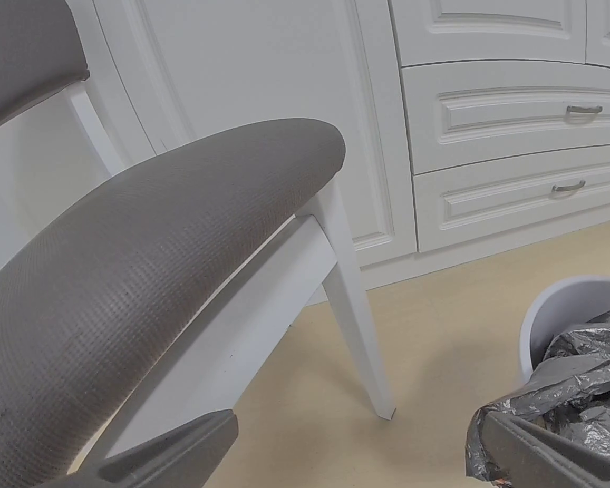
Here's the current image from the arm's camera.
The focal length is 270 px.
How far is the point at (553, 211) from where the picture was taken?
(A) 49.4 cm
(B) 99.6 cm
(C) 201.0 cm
A
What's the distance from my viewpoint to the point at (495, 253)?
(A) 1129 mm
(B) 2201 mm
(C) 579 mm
C
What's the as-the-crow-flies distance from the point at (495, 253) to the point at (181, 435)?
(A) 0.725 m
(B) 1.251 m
A
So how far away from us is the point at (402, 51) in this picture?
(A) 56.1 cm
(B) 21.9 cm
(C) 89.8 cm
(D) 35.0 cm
D
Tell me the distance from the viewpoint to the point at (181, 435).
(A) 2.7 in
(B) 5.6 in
A
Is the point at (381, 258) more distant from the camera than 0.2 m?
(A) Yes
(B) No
A
